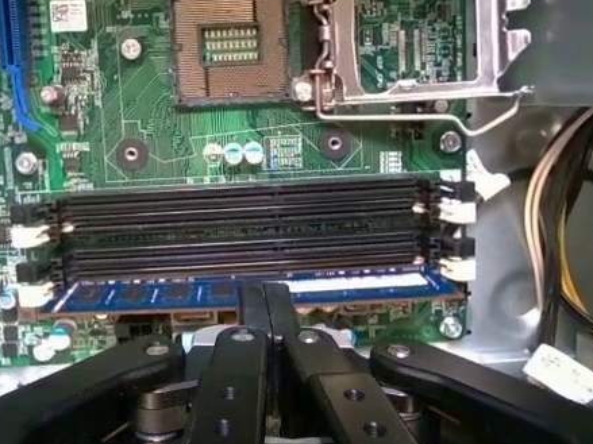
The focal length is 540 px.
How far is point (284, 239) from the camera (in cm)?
19.6
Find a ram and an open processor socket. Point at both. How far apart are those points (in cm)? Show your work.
Ram: pixel (143, 298), depth ≈ 18.5 cm
Open processor socket: pixel (233, 42), depth ≈ 19.3 cm
Difference in the image plane ≈ 9.6 cm
Depth difference = 19.3 − 18.5 = 0.8 cm
Total distance = √(difference in the image plane² + depth difference²) = √(9.6² + 0.8²) = 9.6 cm
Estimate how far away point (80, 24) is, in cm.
19.2
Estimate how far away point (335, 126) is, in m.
0.198
